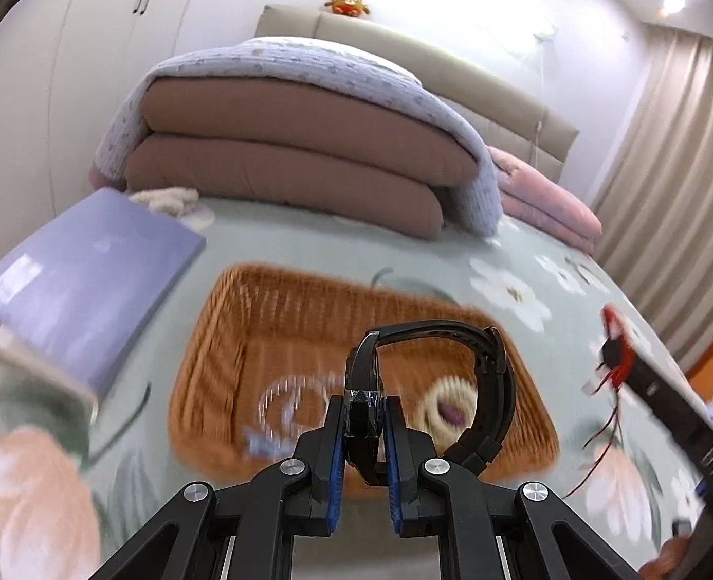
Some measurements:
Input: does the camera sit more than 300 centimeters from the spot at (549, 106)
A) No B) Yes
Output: A
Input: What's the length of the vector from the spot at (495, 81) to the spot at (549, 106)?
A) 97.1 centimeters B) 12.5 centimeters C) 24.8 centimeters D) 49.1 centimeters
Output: D
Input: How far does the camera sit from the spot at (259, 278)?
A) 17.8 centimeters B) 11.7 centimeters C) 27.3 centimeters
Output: C
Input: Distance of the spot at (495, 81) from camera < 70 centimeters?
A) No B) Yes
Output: A
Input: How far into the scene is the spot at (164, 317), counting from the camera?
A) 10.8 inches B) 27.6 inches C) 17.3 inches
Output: A
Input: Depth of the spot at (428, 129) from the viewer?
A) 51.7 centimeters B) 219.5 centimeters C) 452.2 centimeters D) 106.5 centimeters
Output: A
